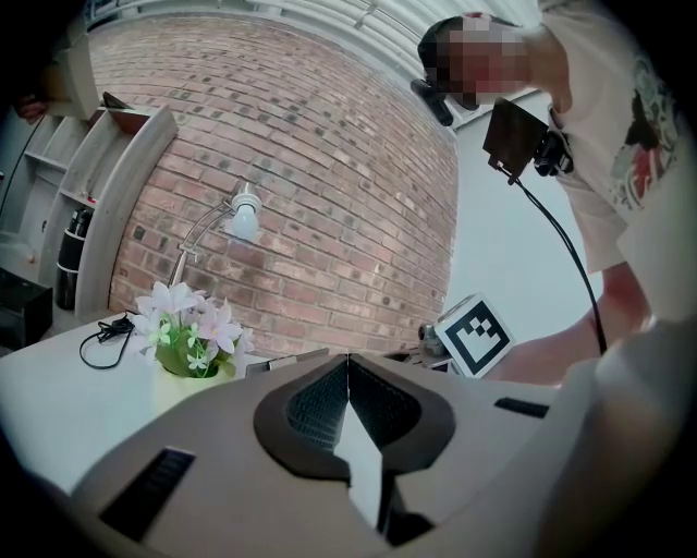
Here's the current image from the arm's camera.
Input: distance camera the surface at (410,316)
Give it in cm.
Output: Approximately 73.5 cm
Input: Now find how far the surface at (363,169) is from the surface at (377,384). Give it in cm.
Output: Approximately 72.3 cm
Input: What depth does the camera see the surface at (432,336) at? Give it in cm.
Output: Approximately 18.2 cm
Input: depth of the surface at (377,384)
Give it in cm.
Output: Approximately 7.6 cm
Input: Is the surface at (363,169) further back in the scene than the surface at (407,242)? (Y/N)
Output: N
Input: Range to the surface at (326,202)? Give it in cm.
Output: Approximately 53.4 cm
